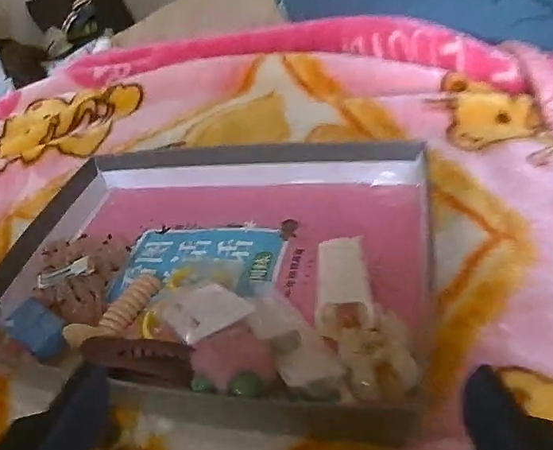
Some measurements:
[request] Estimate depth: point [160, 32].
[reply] 41.2 inches
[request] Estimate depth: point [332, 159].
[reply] 15.3 inches
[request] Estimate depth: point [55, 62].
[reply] 64.3 inches
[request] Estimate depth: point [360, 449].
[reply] 8.6 inches
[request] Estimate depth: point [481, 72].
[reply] 18.3 inches
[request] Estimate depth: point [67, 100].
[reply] 25.7 inches
